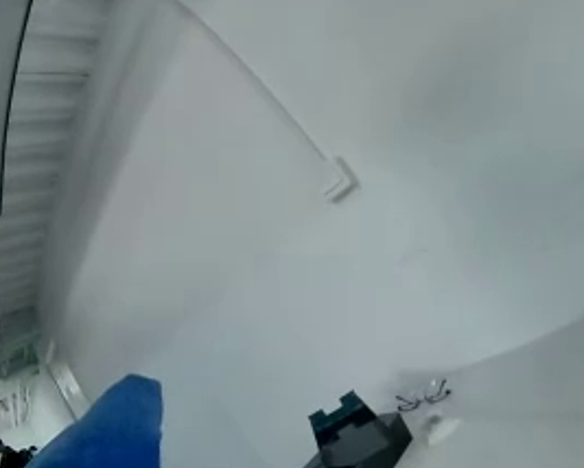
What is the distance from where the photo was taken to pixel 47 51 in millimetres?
1148

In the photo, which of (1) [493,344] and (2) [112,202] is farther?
(2) [112,202]

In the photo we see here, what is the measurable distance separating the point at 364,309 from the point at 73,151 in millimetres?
1661

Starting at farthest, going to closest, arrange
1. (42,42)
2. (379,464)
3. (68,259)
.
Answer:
(68,259) → (42,42) → (379,464)

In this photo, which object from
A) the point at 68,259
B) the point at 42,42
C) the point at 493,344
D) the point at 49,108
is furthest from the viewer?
the point at 68,259

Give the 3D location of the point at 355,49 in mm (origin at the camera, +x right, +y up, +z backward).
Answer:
(160, 441, -790)

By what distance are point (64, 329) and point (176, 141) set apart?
2.118m

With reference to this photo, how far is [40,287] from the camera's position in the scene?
2.382 metres

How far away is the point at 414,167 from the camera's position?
30.40 inches

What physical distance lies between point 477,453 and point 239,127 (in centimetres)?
97.7

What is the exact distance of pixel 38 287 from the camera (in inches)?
95.51

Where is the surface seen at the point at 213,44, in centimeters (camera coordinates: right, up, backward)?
(-21.9, 60.0, -99.4)

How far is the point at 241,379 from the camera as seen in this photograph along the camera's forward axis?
3.886 feet

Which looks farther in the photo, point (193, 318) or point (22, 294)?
point (22, 294)

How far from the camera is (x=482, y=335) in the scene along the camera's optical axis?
73.2 centimetres

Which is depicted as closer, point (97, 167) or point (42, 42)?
point (42, 42)

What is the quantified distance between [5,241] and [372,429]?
246.6 cm

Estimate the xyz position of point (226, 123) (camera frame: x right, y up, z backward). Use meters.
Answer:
(-0.192, 0.346, -1.023)

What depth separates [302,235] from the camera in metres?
0.950

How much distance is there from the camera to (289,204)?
0.959m

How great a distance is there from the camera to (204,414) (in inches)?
53.88

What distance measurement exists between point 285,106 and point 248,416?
1.133 metres

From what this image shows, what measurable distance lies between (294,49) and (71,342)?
260.2 centimetres
